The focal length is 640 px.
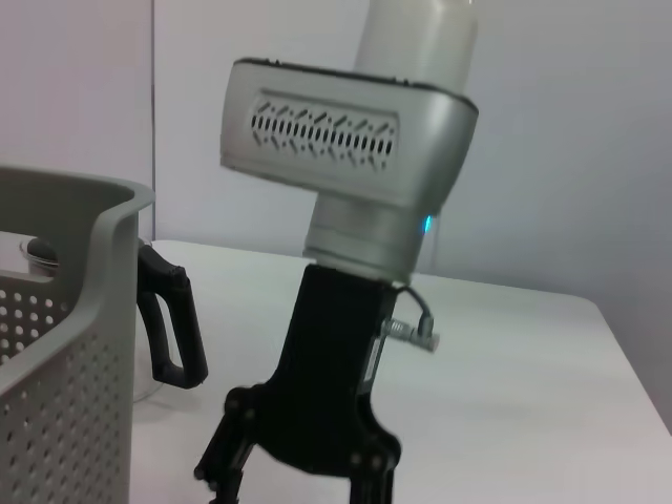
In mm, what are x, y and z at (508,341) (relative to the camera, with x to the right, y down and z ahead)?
(185, 89, 662)

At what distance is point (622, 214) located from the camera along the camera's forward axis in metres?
0.799

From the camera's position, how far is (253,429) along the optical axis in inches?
10.55

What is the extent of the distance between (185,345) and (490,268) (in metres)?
0.496

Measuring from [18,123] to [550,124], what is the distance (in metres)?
0.685

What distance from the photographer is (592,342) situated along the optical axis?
0.680 metres

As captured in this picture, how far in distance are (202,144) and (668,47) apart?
57.1cm

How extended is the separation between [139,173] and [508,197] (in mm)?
484

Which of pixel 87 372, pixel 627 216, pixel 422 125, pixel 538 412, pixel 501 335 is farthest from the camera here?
pixel 627 216

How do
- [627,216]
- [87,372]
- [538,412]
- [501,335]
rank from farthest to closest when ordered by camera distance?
1. [627,216]
2. [501,335]
3. [538,412]
4. [87,372]

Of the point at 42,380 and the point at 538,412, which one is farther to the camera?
the point at 538,412

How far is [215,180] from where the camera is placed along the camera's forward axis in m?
0.858

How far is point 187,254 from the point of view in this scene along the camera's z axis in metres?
0.834

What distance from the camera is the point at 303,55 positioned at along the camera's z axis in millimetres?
791

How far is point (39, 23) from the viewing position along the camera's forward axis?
811 mm

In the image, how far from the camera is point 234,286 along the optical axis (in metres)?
0.740

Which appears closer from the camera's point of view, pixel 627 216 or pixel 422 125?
pixel 422 125

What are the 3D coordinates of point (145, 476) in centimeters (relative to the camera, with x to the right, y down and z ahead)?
(-11.7, 14.1, 41.2)

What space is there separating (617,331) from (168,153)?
0.637m

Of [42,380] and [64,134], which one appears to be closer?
[42,380]

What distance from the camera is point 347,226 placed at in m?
0.245

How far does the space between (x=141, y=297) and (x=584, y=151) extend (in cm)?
57.0

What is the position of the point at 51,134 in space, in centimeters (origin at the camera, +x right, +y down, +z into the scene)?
(-36.8, -16.1, 85.8)
